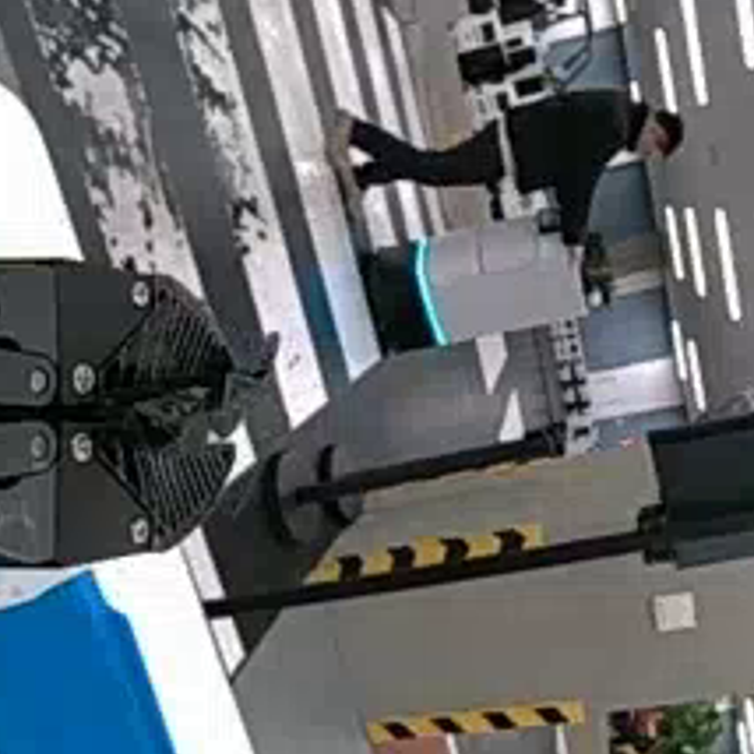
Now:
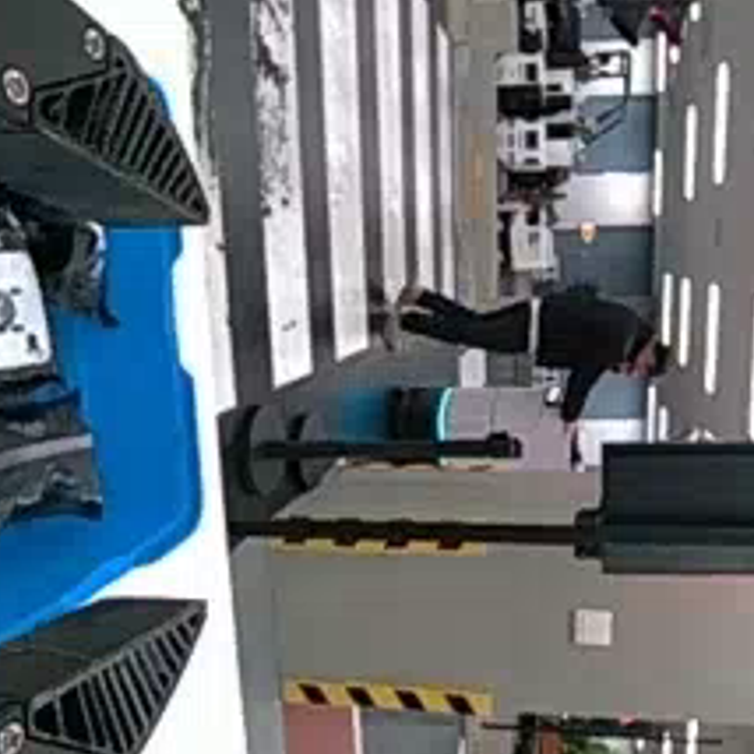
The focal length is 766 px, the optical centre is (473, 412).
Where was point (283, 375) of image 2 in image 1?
[299, 414]
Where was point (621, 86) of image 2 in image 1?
[582, 25]
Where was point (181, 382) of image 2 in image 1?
[108, 624]
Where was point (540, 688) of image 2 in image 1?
[630, 685]
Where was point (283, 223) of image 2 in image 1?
[265, 258]
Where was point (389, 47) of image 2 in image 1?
[337, 43]
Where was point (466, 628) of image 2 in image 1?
[541, 638]
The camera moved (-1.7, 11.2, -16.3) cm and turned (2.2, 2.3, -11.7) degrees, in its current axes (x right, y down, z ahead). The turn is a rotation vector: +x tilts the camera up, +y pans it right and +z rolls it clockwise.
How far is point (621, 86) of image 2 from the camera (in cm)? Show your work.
Match in image 1: (582, 25)
Lens distortion: small
With the camera's turn undone = (582, 25) rotated by (-2.2, -2.3, 11.7) degrees = (621, 90)
Shift in y = 90 − 86 = 4 px, too small to triangulate
Depth ≈ 1079.1 cm
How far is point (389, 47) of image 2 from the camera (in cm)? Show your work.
Match in image 1: (337, 43)
Lens distortion: small
With the camera's turn undone = (337, 43) rotated by (-2.2, -2.3, 11.7) degrees = (382, 54)
Shift in x = 382 − 389 = -7 px, too small to triangulate
Depth ≈ 424.0 cm
